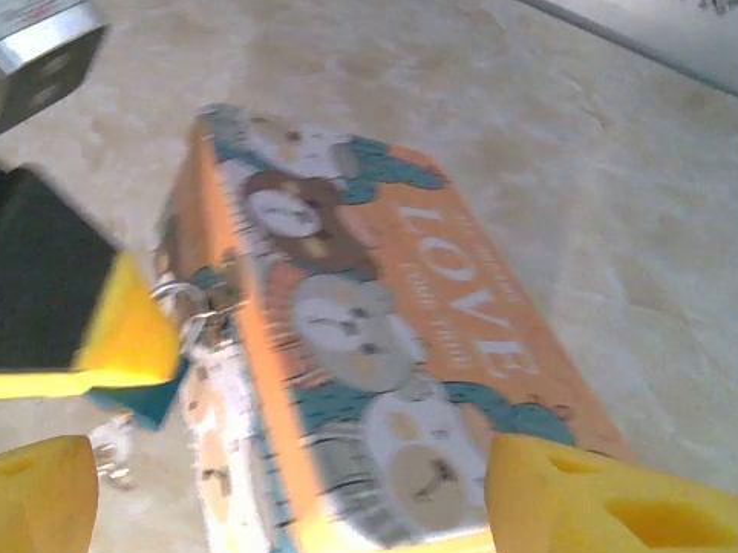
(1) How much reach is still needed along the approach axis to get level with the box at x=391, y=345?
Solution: Looks like 3.3 in.
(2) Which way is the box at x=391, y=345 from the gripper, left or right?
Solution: The box at x=391, y=345? right.
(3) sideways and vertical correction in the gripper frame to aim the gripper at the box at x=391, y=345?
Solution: Move the gripper 1.2 in right and 1.5 in down.
